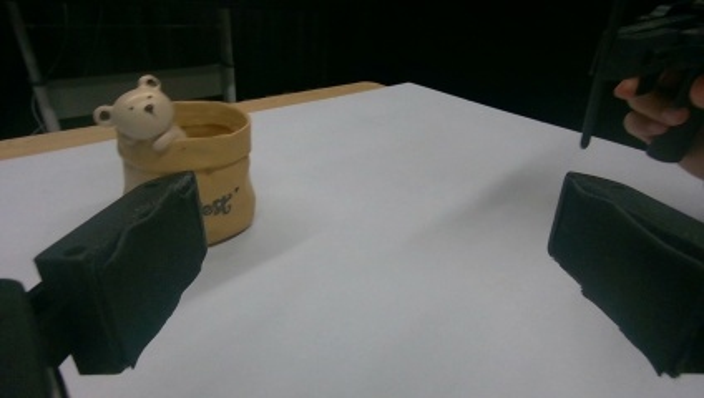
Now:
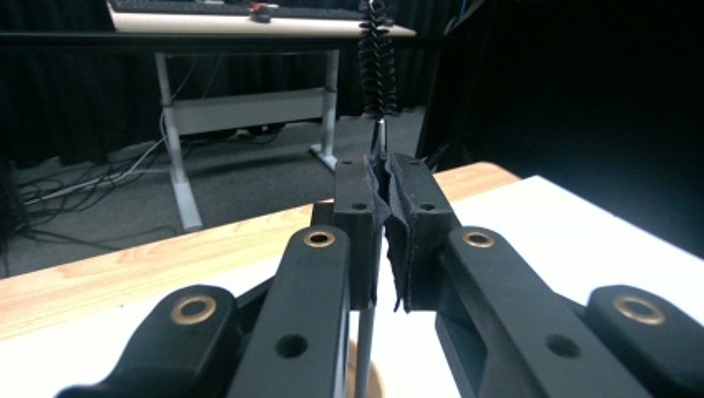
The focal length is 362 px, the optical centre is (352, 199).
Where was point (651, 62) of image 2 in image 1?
[495, 3]
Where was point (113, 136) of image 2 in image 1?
out of view
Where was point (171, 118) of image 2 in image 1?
[46, 99]
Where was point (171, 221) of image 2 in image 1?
hidden
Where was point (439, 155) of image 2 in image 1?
hidden
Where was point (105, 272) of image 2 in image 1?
out of view
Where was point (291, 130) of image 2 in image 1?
hidden
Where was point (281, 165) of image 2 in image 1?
hidden
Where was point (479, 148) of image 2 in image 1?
hidden
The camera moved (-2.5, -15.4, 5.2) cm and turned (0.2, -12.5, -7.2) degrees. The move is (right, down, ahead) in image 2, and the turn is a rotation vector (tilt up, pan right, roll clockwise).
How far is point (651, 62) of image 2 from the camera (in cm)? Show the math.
Match in image 1: (495, 3)
Lens distortion: small
Without the rotation = (495, 3) rotated by (-0.2, 12.5, 7.2) degrees = (624, 6)
Parallax in y = 6 - 62 = -56 px
Pixels from centre = 6 - 199 = -193 px
Depth = (focal length * move down - pixels from centre * move ahead) / parallax = (362 * (-15.4) - (-193) * 5.2) / (-56) = (-5574.8 - (-1003.6)) / (-56) = -4571.2 / (-56) = 81.6 cm
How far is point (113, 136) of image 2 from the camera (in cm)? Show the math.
Match in image 1: out of view, so can't triangulate
Depth ≈ 176.7 cm
